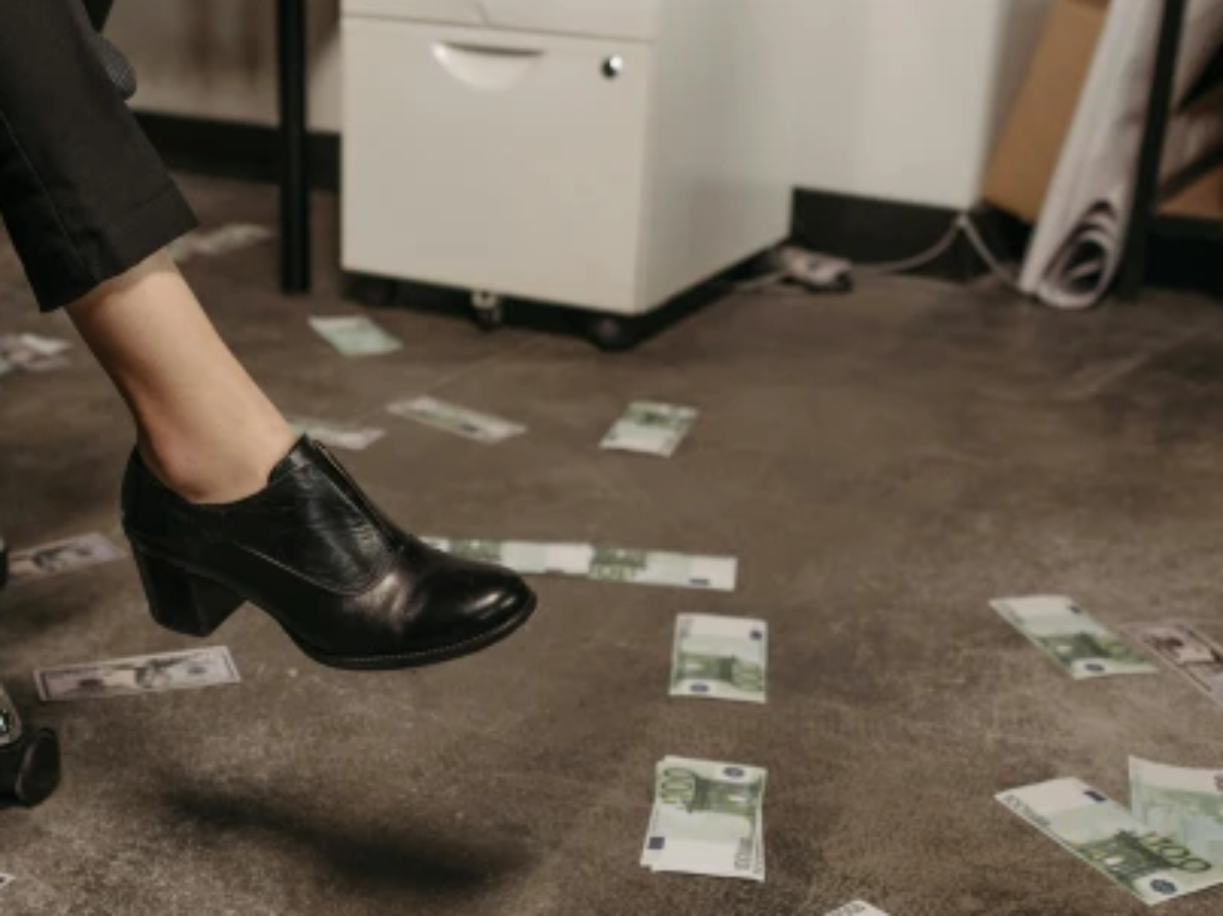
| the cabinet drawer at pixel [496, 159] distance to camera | 3.21 meters. |
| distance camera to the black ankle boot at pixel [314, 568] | 1.90 meters. |
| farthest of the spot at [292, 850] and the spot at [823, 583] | The spot at [823, 583]. |
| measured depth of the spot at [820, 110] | 3.54 meters. |
